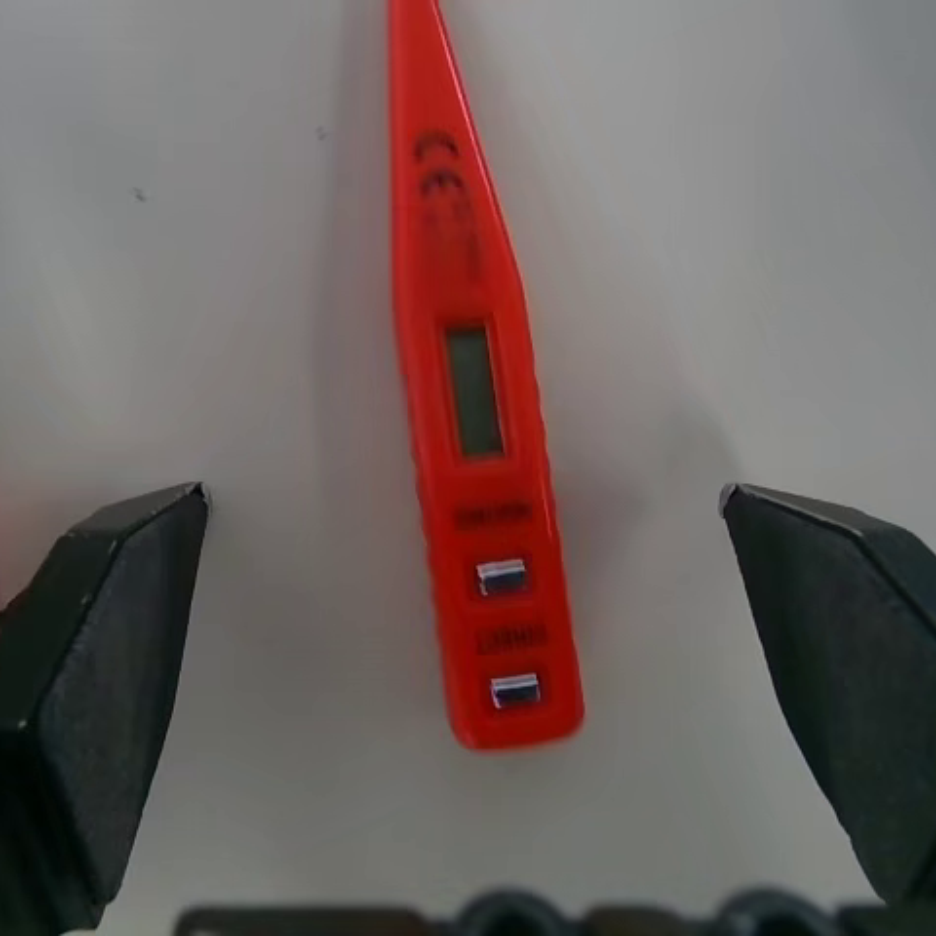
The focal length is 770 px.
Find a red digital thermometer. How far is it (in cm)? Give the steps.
Position in the image: (467, 390)
Edges: (405, 380), (532, 362)
Size in the image = sqrt((532 - 405)^2 + (380 - 362)^2) = 128 px
Real size ≈ 1.6 cm
Depth = focal length * real size / size in the image = 770 * 1.6 / 128 = 9.6 cm
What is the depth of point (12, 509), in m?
0.103
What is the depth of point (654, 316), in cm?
11.1
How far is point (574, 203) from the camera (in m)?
0.109
